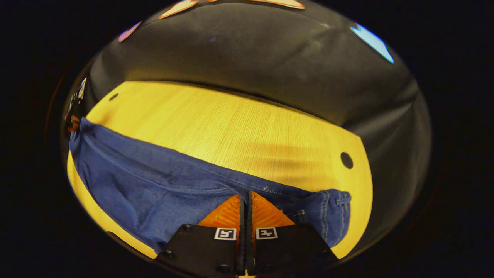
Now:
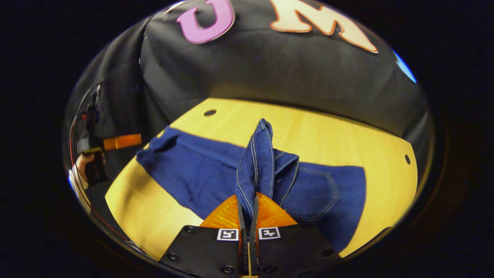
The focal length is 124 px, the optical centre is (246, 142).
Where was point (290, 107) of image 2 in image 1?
[171, 81]
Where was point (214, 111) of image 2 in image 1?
[118, 93]
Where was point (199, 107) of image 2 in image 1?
[114, 90]
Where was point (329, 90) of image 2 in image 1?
[202, 55]
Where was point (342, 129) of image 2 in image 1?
[214, 101]
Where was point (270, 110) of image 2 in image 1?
[150, 87]
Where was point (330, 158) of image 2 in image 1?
[159, 138]
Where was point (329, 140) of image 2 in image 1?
[176, 116]
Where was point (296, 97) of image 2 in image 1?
[173, 70]
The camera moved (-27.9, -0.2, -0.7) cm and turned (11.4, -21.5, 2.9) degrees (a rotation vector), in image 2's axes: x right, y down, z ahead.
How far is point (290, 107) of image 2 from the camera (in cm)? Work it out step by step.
Same point in image 1: (171, 81)
Lens distortion: too large to triangulate
Estimated depth ~ 41.1 cm
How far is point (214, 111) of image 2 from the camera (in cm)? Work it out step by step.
Same point in image 1: (118, 93)
Lens distortion: too large to triangulate
Estimated depth ~ 44.1 cm
